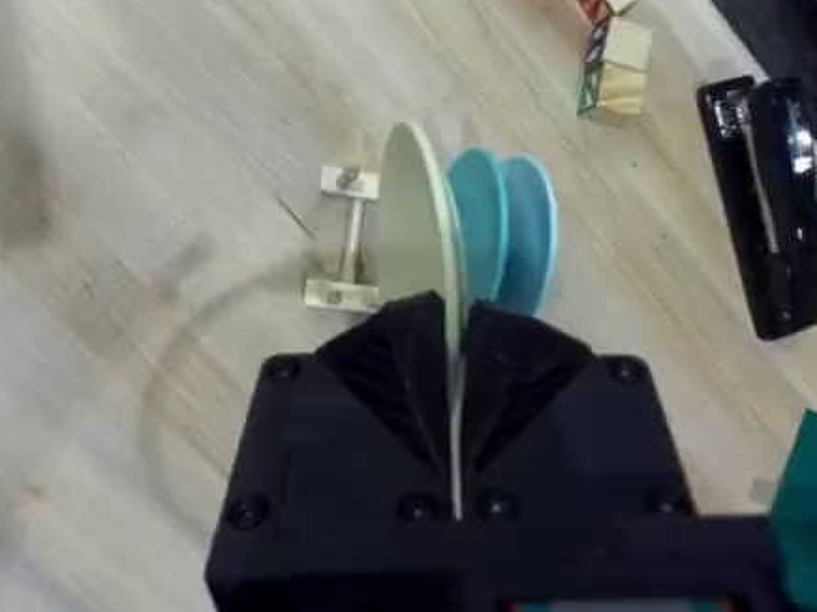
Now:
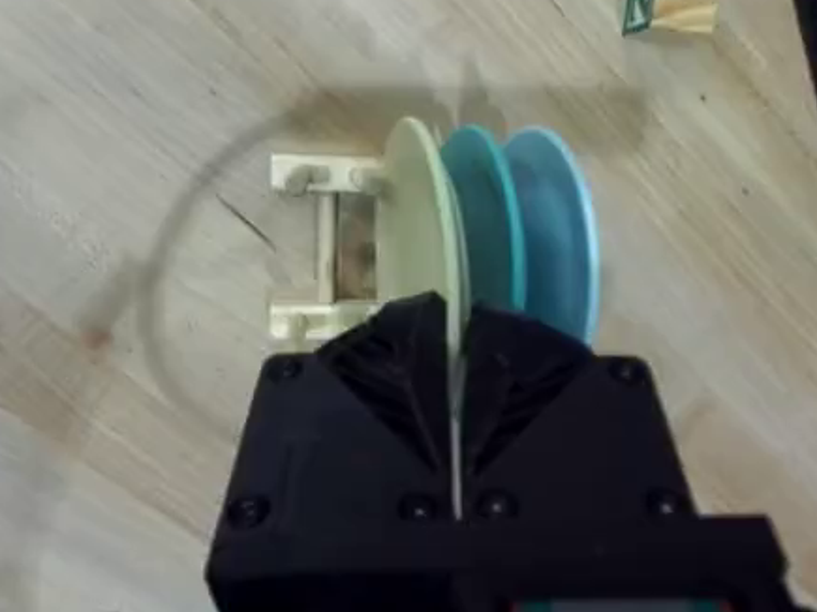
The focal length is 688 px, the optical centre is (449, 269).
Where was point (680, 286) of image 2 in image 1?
[615, 304]
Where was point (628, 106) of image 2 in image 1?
[580, 166]
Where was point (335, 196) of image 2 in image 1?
[363, 203]
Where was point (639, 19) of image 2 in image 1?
[589, 102]
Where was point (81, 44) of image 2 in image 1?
[196, 77]
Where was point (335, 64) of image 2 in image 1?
[373, 112]
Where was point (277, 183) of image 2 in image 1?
[324, 185]
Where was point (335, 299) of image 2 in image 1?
[356, 283]
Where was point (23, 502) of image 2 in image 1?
[84, 425]
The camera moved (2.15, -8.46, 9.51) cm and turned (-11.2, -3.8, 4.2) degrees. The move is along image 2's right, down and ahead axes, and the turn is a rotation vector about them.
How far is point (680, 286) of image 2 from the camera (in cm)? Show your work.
Match in image 1: (615, 304)
Lens distortion: small
With the camera's turn undone = (615, 304) rotated by (11.2, 3.8, -4.2) degrees = (664, 154)
Shift in y = 154 − 286 = -132 px
Pixels from centre = 154 − 269 = -115 px
Depth = (focal length × move down − pixels from centre × move ahead) ÷ shift = (688 × (-8.46) − (-115) × 9.51) ÷ (-132) = (-5820.48 − (-1093.65)) ÷ (-132) = -4726.83 ÷ (-132) = 35.8 cm
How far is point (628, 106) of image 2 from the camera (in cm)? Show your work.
Match in image 1: (580, 166)
Lens distortion: small
With the camera's turn undone = (580, 166) rotated by (11.2, 3.8, -4.2) degrees = (623, 8)
Shift in y = 8 − 106 = -98 px
Pixels from centre = 8 − 269 = -261 px
Depth = (focal length × move down − pixels from centre × move ahead) ÷ shift = (688 × (-8.46) − (-261) × 9.51) ÷ (-98) = (-5820.48 − (-2482.11)) ÷ (-98) = -3338.37 ÷ (-98) = 34.1 cm
